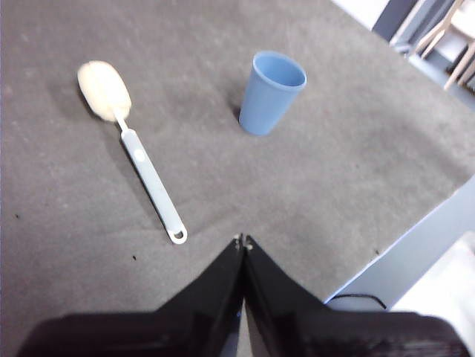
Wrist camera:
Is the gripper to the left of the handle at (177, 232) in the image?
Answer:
Nope.
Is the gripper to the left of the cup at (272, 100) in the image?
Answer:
Yep.
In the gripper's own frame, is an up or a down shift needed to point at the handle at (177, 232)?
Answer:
The gripper should go down.
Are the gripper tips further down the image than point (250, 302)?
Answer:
Nope.
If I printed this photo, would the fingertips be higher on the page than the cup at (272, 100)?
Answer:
Nope.
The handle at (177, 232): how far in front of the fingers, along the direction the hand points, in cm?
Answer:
22 centimetres or so.
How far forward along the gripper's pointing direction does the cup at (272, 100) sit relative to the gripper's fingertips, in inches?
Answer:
About 14 inches.
